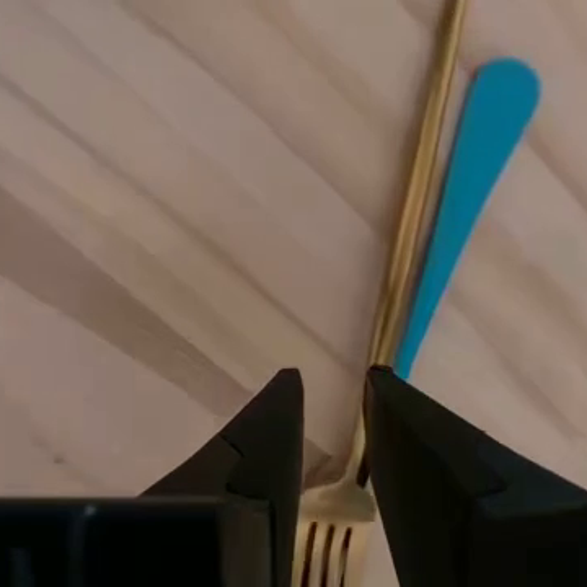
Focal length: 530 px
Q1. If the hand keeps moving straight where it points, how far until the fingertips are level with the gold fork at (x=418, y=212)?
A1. 6.7 cm

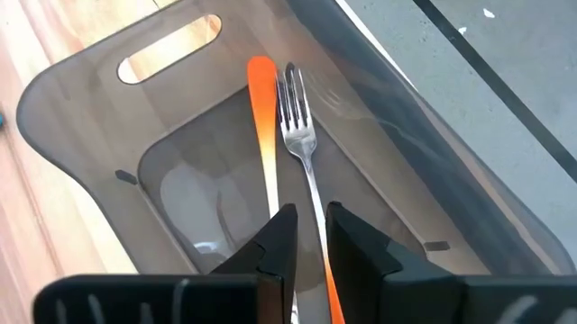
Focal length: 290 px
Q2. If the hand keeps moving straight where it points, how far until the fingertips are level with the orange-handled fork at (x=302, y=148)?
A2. 8.7 cm

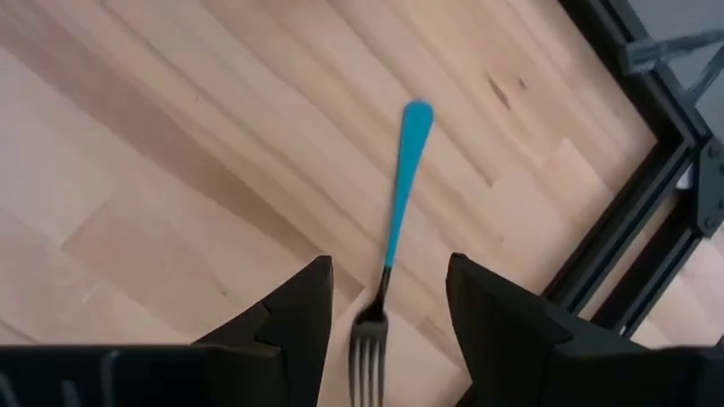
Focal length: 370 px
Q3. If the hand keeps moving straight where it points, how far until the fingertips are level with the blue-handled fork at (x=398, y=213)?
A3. 13.4 cm

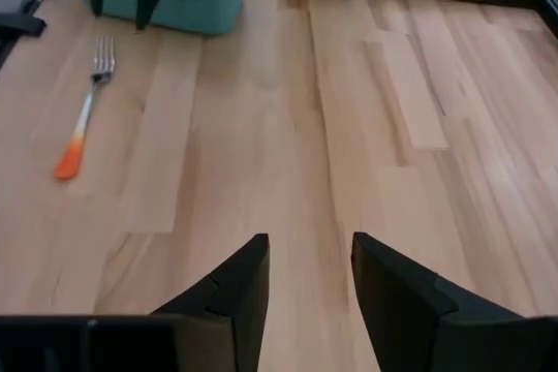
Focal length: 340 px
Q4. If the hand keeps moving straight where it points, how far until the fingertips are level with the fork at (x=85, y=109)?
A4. 23.4 cm

